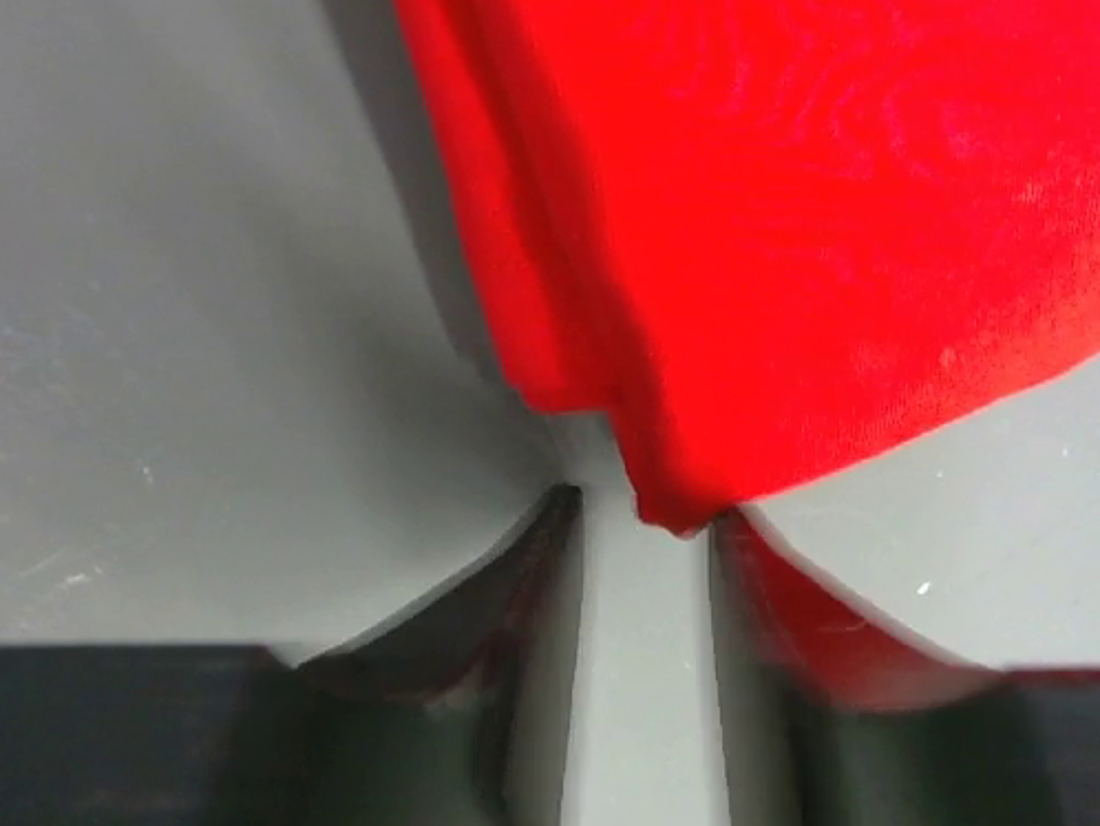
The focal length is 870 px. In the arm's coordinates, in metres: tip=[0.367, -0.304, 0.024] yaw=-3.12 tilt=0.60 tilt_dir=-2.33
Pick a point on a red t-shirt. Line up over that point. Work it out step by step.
Red t-shirt: at (847, 124)
Where the gripper would land: (641, 501)
Gap right in the image ≈ 0.026 m
Gap up in the image ≈ 0.062 m
Image right, in the arm's axes = (cos(yaw), sin(yaw)) = (cos(-3.12), sin(-3.12)) = (-1.000, -0.022)
Image up, in the arm's axes = (-sin(yaw), cos(yaw)) = (0.022, -1.000)
Move = gap right * image right + gap up * image up = 0.026 * (-1.000, -0.022) + 0.062 * (0.022, -1.000) = (-0.025, -0.063) m
New position = tip + move = (0.367, -0.304) + (-0.025, -0.063) = (0.342, -0.367) m
Distance to move = sqrt((-0.025)^2 + (-0.063)^2) = 0.068 m
Lined up before moving (within 0.02 m)? 0.068 >= 0.02, so no
